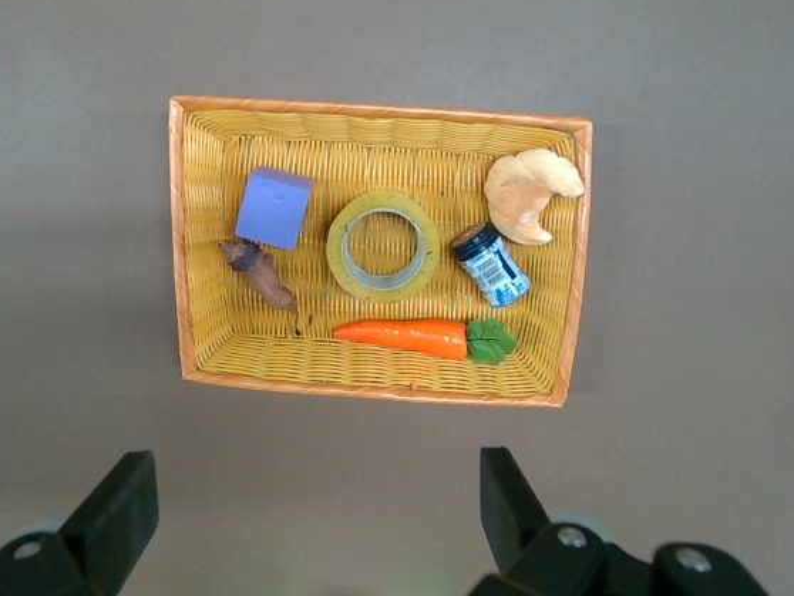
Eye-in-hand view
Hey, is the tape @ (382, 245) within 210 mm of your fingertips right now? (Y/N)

N

